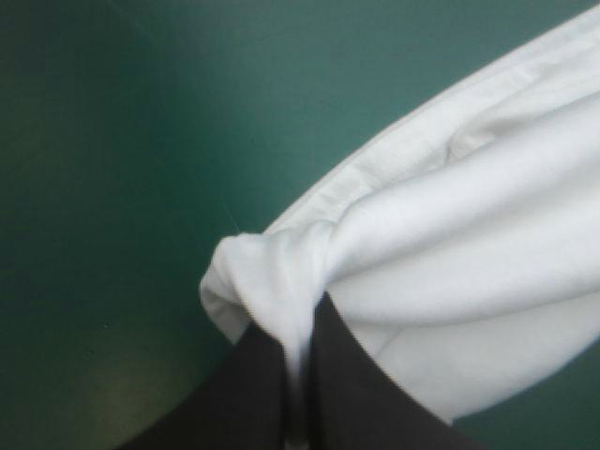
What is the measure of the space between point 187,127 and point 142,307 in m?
0.084

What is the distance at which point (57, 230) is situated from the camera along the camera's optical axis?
213mm

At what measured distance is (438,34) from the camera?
0.220 metres

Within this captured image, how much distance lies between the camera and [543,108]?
0.184 metres

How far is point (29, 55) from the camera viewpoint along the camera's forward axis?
0.750ft

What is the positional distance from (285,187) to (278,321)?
0.385 ft

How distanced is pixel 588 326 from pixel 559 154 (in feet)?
0.234

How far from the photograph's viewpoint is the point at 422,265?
170mm

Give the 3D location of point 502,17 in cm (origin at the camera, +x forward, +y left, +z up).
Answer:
(22.0, -9.7, 8.7)

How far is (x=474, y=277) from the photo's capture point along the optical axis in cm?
17.2

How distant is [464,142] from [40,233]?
189 mm

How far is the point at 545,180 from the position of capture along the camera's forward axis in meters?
0.175

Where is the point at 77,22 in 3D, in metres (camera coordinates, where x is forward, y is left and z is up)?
(0.230, 0.107, 0.088)

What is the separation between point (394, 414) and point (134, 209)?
17.3 centimetres

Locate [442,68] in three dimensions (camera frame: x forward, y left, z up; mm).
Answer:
(217, -68, 62)

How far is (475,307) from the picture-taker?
17.3 centimetres

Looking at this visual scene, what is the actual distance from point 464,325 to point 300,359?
107 millimetres

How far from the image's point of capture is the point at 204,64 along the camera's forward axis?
8.80 inches
